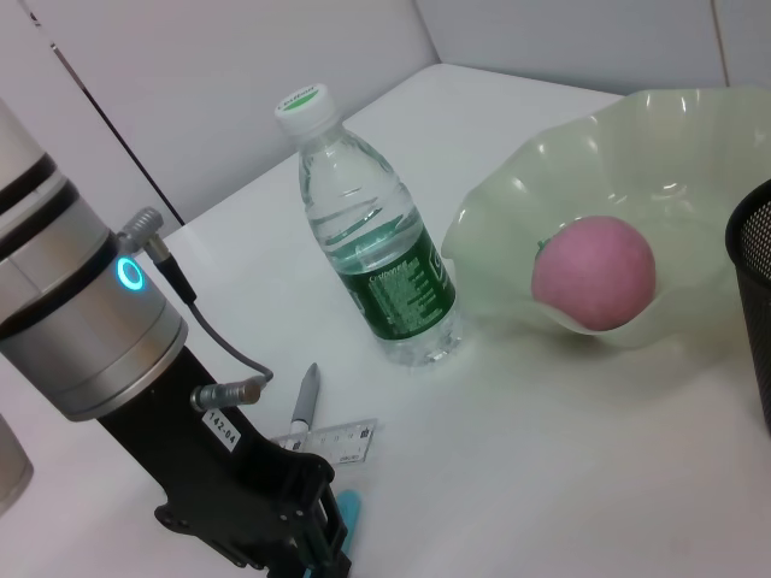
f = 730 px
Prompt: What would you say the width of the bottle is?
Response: ~59 mm

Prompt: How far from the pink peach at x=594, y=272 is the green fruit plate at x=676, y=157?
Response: ~138 mm

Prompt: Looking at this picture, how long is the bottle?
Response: ~179 mm

